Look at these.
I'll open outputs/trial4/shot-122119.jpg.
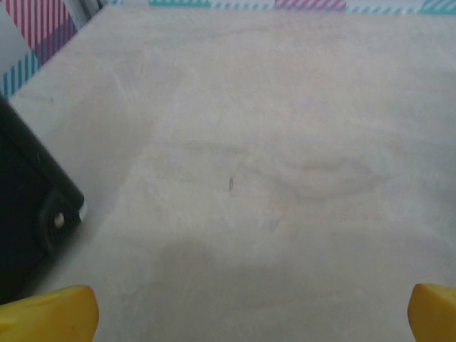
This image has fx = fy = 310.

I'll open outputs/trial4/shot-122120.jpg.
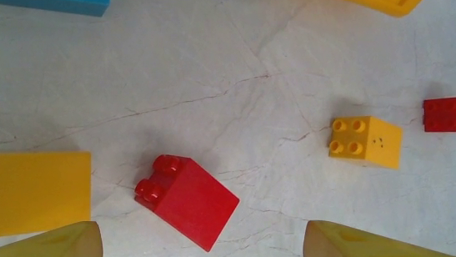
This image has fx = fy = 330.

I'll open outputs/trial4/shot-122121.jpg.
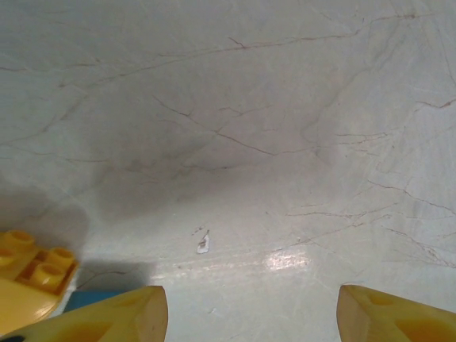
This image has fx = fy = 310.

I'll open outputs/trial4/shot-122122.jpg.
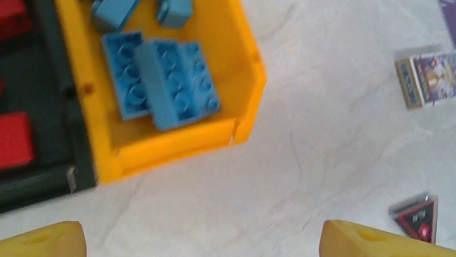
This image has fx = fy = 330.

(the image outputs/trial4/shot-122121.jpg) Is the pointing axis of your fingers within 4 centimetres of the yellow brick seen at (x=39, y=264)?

No

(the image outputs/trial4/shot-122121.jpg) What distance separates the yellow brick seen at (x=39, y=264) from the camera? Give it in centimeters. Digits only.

11.3

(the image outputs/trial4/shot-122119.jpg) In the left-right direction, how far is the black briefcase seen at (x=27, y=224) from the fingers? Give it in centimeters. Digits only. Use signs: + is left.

11.1

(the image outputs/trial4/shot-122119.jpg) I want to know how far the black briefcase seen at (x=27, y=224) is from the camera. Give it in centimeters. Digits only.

15.4

